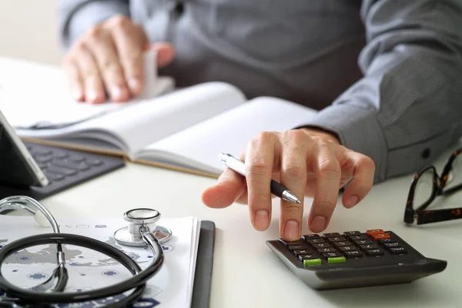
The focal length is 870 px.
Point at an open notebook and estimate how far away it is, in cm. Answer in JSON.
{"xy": [179, 128], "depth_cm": 98.7}
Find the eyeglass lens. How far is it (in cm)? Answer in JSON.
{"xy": [423, 189], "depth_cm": 79.5}
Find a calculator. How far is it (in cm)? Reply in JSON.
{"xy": [354, 259], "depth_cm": 64.4}
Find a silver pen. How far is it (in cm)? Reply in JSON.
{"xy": [274, 183], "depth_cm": 71.8}
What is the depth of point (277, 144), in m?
0.752
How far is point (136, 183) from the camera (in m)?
0.842
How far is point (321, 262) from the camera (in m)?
0.640
